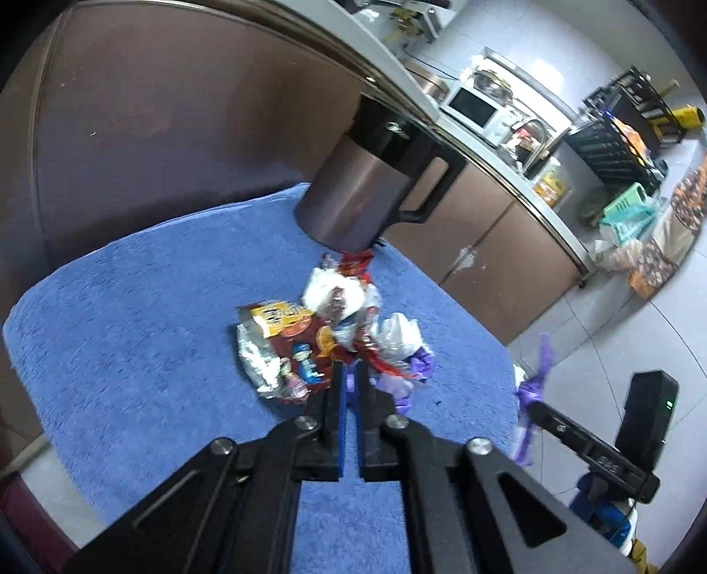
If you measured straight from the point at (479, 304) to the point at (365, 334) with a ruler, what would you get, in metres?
1.038 m
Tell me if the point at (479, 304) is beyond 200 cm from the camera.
No
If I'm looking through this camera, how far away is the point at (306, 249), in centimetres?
39.2 cm
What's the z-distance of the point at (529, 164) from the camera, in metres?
1.121 m
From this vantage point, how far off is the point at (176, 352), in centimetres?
19.2 cm
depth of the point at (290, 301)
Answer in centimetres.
30.6 cm
